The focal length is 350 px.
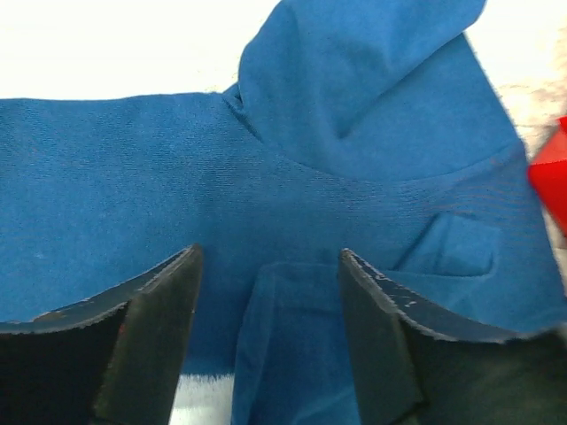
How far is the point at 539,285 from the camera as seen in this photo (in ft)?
0.742

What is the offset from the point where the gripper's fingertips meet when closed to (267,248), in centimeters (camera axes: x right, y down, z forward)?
(-0.1, -0.1, 2.1)

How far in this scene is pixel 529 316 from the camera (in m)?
0.223

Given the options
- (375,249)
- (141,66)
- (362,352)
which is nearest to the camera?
(362,352)

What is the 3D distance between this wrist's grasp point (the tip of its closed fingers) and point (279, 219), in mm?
29

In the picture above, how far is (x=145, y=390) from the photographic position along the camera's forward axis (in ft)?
0.293

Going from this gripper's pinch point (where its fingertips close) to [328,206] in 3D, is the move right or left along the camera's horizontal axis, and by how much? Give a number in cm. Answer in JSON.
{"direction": "right", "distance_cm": 3.0}

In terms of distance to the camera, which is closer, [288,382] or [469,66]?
[288,382]

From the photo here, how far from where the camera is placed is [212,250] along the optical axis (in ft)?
0.533

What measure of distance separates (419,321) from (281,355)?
0.110 meters

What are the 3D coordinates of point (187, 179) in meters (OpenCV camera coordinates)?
(-0.044, -0.016, 0.160)

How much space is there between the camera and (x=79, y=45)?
0.150 meters

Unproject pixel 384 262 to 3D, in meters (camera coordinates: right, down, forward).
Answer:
(0.056, 0.026, 0.190)

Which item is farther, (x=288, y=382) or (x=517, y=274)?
(x=517, y=274)

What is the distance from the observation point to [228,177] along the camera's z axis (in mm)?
165

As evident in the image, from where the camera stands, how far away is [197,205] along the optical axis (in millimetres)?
161

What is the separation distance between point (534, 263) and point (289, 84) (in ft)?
0.651

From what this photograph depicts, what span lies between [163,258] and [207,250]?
0.020 m

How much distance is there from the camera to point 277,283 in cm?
17.2

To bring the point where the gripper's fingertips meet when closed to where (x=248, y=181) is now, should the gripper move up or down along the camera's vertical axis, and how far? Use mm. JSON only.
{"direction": "up", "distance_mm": 34}

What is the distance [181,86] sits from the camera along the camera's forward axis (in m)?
0.164

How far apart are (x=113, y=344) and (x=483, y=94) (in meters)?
0.244

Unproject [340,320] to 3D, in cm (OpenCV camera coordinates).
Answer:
(3.0, 5.5, 17.9)

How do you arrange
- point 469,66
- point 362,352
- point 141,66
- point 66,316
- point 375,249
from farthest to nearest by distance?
point 469,66 > point 375,249 > point 141,66 > point 362,352 > point 66,316

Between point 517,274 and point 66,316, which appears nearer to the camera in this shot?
point 66,316

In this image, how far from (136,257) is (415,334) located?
127 millimetres
